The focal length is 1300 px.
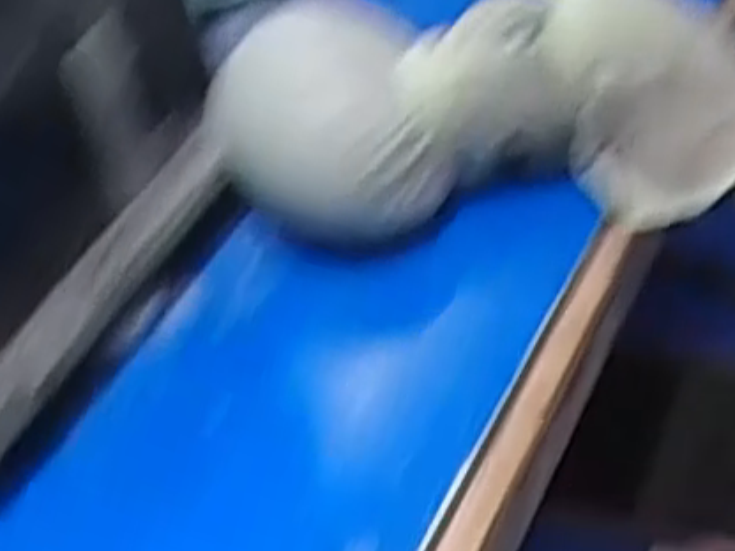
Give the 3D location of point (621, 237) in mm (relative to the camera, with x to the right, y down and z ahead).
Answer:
(67, -10, 338)

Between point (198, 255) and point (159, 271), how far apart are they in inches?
0.43

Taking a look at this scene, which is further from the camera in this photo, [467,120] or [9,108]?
[467,120]

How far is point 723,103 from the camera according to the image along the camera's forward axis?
335mm

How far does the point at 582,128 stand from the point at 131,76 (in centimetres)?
11.4

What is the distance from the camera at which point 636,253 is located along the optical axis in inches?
13.29

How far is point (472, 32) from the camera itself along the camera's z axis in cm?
32.3

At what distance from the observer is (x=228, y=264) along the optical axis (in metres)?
0.336

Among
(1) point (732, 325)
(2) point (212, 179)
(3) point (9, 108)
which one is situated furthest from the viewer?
(1) point (732, 325)

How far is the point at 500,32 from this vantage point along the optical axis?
0.321 meters

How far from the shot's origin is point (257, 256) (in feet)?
1.098

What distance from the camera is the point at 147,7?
1.088ft

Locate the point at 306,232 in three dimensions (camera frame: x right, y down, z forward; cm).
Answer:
(-1.5, -1.1, 33.4)

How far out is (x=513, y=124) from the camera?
0.329 meters

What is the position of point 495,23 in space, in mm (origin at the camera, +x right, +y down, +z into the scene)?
(32, -62, 321)

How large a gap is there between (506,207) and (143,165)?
0.310ft

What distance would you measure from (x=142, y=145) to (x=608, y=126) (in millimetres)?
120

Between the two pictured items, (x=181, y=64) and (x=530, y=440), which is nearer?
(x=530, y=440)

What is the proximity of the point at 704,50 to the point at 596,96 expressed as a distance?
3.5cm

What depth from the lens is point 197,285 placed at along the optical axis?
337 mm

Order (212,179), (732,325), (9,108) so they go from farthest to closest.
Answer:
(732,325), (212,179), (9,108)

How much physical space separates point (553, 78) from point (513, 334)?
0.237 ft
